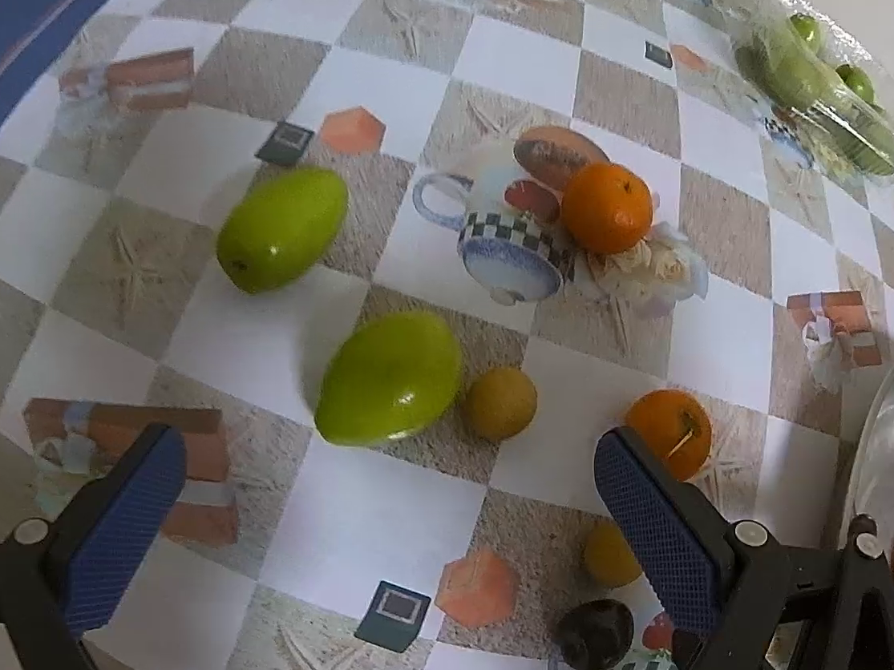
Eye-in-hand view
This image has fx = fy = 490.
To grasp the small yellow fruit near <499, 406>, the gripper must open about 0.026 m.
The orange near <607, 211> lies at roughly 0.179 m from the camera.
From the small yellow fruit near <499, 406> to the orange near <607, 211> it is 0.088 m.
The distance from the camera to the small yellow fruit near <499, 406> is 0.157 m.
